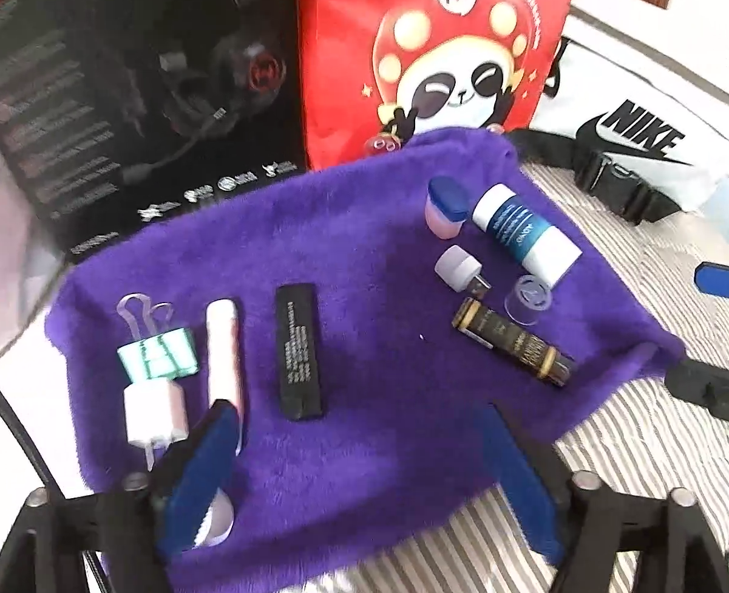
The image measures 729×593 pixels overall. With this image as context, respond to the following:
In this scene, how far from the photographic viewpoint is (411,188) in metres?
0.26

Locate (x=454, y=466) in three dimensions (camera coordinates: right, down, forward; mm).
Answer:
(47, 88, 174)

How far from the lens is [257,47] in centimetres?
18.4

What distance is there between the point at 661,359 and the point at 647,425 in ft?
0.15

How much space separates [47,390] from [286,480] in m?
0.18

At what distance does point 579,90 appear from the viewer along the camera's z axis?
277mm

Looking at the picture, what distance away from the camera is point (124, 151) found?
0.19 meters

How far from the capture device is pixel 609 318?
21.1 cm

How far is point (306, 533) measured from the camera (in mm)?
153

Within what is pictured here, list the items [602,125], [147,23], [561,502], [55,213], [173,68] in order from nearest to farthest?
[561,502], [147,23], [173,68], [55,213], [602,125]

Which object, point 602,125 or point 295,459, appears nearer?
point 295,459

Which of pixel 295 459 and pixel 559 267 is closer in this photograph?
pixel 295 459

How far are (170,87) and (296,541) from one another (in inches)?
10.21

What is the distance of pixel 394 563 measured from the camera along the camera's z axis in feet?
0.49

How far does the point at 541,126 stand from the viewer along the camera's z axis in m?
0.33

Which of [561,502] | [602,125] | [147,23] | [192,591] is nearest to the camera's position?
[561,502]

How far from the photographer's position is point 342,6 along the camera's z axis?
0.17 meters

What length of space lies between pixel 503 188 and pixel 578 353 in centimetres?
12.3

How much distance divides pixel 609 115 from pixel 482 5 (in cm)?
17.9

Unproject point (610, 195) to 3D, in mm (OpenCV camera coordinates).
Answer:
(235, -98, 291)

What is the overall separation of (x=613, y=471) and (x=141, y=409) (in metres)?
0.27

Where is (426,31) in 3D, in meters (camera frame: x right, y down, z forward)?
(0.042, -0.178, 0.202)
